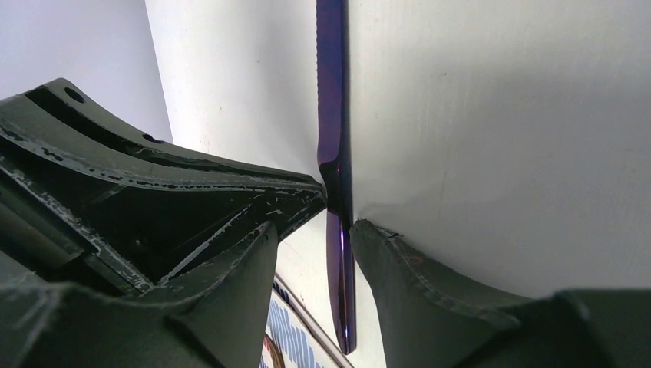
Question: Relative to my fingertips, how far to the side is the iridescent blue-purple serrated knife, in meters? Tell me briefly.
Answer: 0.006 m to the right, roughly.

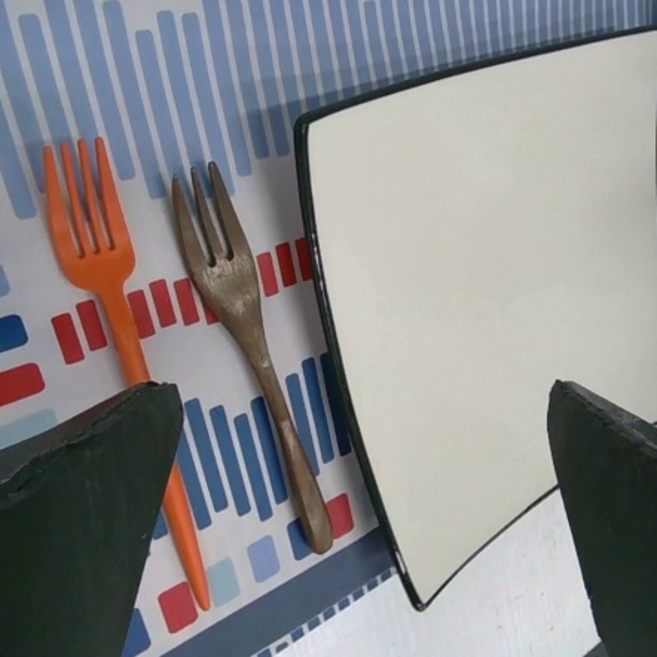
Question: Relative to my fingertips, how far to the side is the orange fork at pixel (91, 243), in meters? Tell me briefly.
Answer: 0.087 m to the left, roughly.

